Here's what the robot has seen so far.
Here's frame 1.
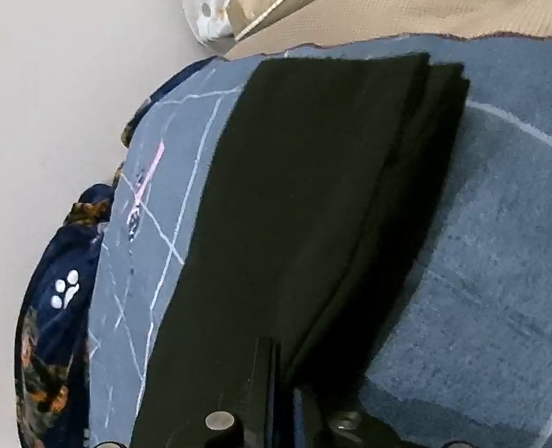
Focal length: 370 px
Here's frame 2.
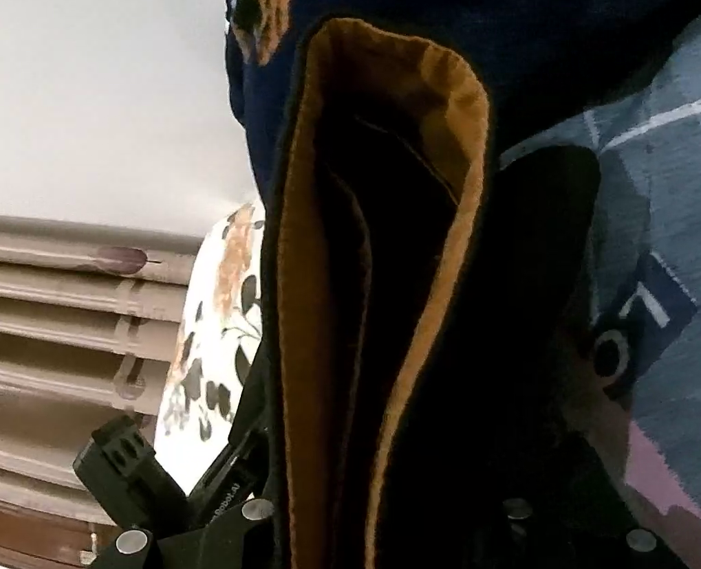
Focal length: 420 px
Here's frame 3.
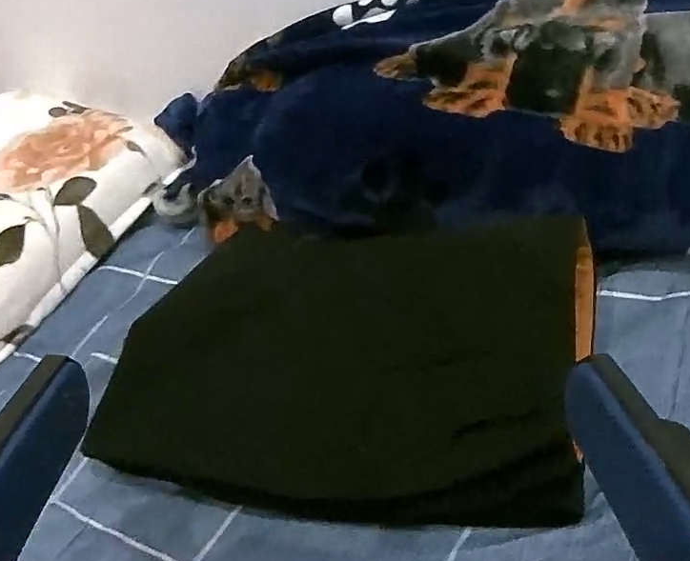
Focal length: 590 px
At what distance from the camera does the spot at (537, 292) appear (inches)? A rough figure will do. about 13 inches
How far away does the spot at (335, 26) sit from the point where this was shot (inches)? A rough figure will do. about 21 inches
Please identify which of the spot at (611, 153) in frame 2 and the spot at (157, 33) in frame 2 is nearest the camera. the spot at (611, 153) in frame 2
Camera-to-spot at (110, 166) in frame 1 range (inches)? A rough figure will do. about 25 inches
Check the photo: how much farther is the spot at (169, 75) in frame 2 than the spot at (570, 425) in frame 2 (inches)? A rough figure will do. about 12 inches
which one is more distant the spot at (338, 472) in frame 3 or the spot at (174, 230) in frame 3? the spot at (174, 230) in frame 3
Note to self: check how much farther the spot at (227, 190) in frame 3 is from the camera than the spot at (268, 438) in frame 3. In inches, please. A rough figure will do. about 7 inches
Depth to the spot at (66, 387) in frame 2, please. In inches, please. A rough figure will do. about 32 inches
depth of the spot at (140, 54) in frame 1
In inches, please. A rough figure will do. about 24 inches
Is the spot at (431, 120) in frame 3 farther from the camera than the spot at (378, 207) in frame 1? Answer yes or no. yes
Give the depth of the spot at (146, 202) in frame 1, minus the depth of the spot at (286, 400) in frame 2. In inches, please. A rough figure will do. 11 inches
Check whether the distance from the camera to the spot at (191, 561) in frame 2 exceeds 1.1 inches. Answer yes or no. yes
